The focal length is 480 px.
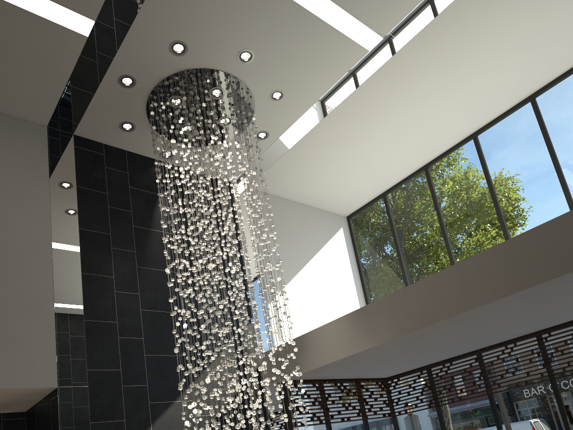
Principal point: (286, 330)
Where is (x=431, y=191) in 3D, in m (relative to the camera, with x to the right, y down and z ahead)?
(2.32, -2.24, 7.73)

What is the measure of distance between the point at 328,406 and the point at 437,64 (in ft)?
15.4

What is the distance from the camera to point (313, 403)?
6.93 metres

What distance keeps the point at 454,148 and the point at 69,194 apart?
5578 millimetres

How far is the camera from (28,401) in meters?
5.25

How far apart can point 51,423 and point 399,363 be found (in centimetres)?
452

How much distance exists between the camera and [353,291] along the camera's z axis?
8.52 m

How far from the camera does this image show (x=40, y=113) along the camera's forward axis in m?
5.50

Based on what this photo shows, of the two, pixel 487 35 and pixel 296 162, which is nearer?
pixel 487 35

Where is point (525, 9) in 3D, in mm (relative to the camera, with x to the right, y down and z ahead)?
(2593, -3487, 5242)

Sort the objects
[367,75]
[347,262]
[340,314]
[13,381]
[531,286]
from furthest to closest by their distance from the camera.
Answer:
[347,262]
[340,314]
[367,75]
[13,381]
[531,286]

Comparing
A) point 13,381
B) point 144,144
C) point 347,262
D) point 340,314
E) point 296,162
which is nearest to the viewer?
point 13,381

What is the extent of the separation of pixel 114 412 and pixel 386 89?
5054 millimetres

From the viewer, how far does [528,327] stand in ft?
19.7

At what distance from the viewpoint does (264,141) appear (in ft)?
21.7

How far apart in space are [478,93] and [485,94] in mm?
116

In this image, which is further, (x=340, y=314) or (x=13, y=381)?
(x=340, y=314)

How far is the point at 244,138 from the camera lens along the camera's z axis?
19.6ft

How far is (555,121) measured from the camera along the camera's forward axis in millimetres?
6380

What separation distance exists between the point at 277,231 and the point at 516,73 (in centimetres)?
385

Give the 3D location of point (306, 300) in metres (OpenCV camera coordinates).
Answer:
(0.32, -0.49, 7.66)

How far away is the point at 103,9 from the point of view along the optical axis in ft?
14.6

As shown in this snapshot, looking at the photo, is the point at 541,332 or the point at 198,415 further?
the point at 541,332
